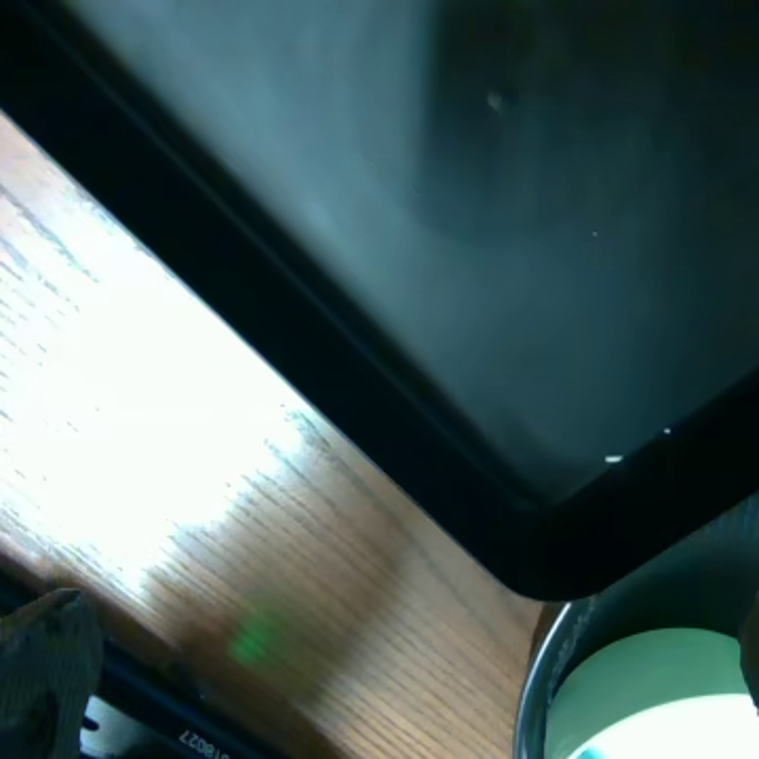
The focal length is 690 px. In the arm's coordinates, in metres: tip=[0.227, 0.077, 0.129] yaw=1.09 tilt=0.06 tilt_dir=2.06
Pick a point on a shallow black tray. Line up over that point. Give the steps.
Shallow black tray: at (559, 538)
Spot straight below the gripper: (407, 313)
Gap right in the picture ≈ 0.054 m
Gap up in the picture ≈ -0.080 m
Picture right, in the arm's axes = (cos(yaw), sin(yaw)) = (cos(1.09), sin(1.09)) = (0.462, 0.887)
Picture up, in the arm's axes = (-sin(yaw), cos(yaw)) = (-0.887, 0.462)
Move = gap right × picture right + gap up × picture up = 0.054 × (0.462, 0.887) + (-0.080) × (-0.887, 0.462) = (0.096, 0.011) m
Target = tip + move = (0.227, 0.077) + (0.096, 0.011) = (0.323, 0.088) m
Distance to move = √(0.096² + 0.011²) = 0.097 m
Lined up to begin with (within 0.02 m)? 0.097 ≥ 0.02, so no
